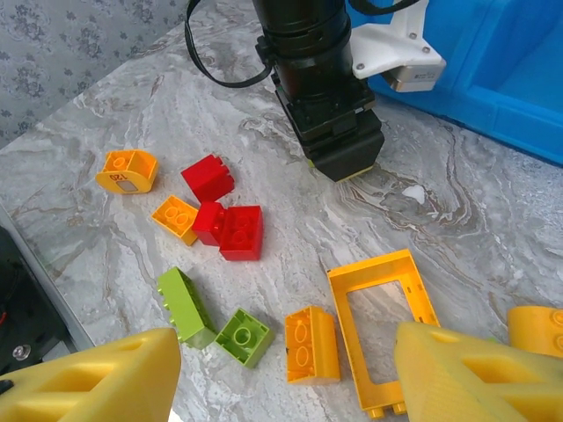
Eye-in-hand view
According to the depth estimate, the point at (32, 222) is 40.6 cm from the camera.
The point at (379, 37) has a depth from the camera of 25.8 cm.
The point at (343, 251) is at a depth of 30.3 cm.
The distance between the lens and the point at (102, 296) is 32.9 cm.
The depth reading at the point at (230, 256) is 30.7 cm.
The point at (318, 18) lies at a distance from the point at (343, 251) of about 18.3 cm.
